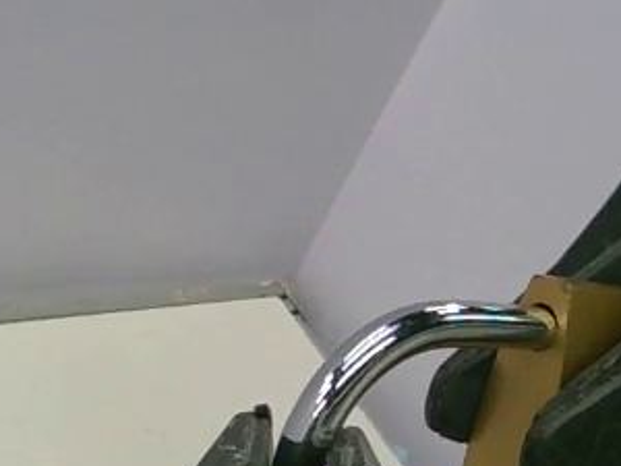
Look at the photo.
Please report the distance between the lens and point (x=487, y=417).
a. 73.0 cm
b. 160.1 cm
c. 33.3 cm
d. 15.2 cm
d. 15.2 cm
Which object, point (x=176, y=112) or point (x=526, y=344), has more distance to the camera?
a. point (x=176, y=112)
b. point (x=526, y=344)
a. point (x=176, y=112)
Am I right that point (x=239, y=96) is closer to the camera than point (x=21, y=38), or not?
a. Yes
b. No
b. No
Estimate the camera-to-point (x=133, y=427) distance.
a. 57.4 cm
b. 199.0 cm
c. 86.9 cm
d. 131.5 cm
c. 86.9 cm
